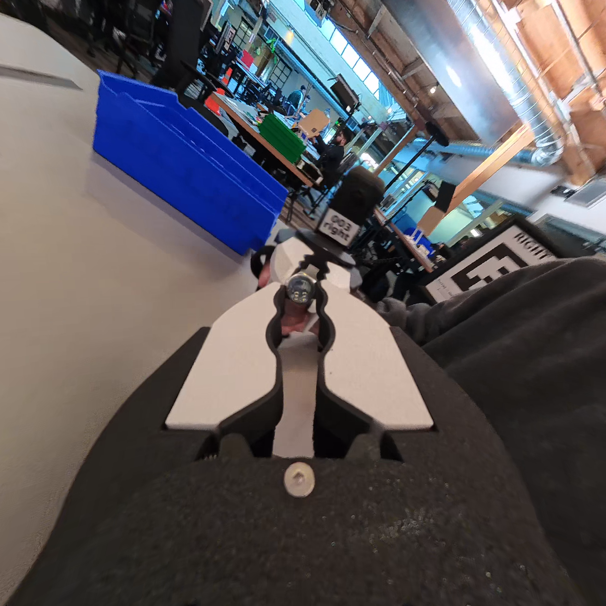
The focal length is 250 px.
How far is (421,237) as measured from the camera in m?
2.533

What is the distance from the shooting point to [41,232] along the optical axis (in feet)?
0.797

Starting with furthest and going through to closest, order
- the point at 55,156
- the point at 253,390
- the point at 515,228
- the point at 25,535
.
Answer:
the point at 515,228 → the point at 55,156 → the point at 25,535 → the point at 253,390

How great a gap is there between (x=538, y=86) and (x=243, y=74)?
180.06 inches

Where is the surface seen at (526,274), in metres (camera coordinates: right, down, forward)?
(0.339, -0.043, 0.385)

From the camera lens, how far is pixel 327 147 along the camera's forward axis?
3431 mm

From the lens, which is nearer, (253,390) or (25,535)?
(253,390)

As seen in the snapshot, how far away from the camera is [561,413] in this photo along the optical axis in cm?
25.3

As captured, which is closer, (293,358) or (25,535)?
(25,535)

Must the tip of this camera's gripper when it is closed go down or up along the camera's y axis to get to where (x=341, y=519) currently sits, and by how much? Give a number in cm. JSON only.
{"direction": "down", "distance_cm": 4.7}

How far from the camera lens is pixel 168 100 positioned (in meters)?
0.480

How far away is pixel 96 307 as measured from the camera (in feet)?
0.755

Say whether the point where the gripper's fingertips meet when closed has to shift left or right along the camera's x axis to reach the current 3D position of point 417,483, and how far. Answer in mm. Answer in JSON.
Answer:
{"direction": "right", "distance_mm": 23}

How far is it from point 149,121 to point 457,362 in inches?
21.29

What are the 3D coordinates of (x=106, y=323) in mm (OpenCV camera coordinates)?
(-175, 19, 226)

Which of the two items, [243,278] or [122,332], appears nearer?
[122,332]

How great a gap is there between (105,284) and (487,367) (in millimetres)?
448

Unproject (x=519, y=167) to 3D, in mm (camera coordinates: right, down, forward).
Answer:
(3873, -2429, 4544)

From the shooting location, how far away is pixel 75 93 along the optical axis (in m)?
0.452

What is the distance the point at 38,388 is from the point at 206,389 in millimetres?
182

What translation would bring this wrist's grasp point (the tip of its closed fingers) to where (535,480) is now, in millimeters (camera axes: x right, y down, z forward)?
(215, 173, 90)

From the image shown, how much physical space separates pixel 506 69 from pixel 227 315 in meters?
4.403

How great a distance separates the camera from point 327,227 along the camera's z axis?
0.289 m

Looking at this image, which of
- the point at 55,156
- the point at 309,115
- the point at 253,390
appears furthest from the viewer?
the point at 309,115

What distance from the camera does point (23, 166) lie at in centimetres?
27.8

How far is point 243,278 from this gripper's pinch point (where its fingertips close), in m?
0.293

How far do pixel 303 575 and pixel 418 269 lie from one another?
2.464 m
